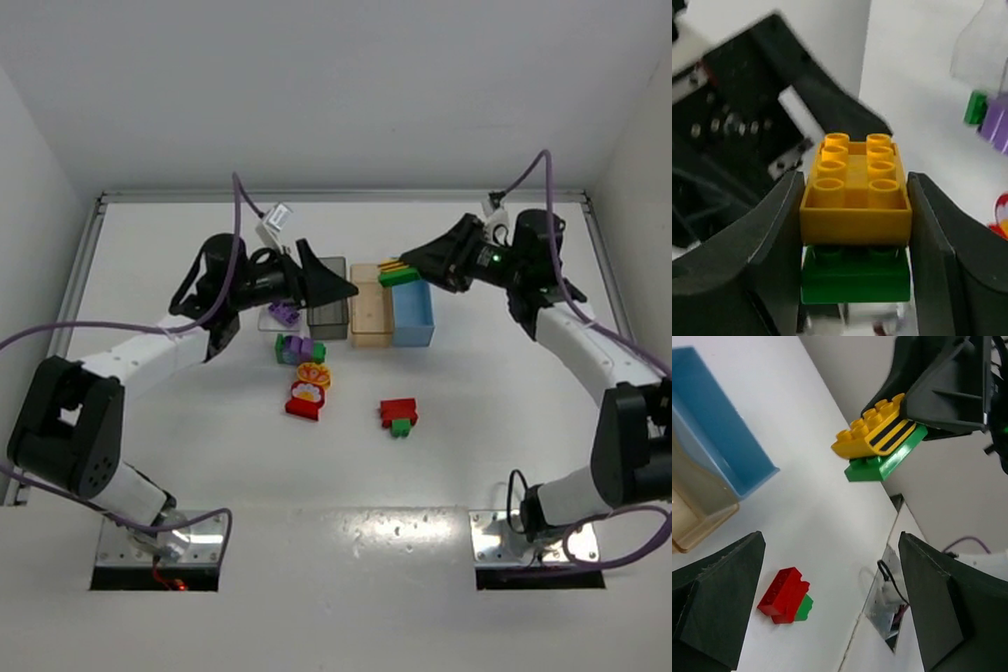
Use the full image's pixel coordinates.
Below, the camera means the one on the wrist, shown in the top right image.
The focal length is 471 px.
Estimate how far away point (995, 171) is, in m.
0.48
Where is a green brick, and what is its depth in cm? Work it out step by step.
Pixel: (856, 272)
Edge pixels: (856, 247), (856, 303)
Apparent size = 303 - 247 = 56 px
Real size: about 1.5 cm
Depth = focal length * real size / apparent size = 471 * 1.5 / 56 = 12.6 cm
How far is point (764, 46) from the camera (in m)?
0.31
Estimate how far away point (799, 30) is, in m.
0.88
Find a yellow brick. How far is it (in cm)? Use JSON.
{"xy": [856, 186], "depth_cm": 13.6}
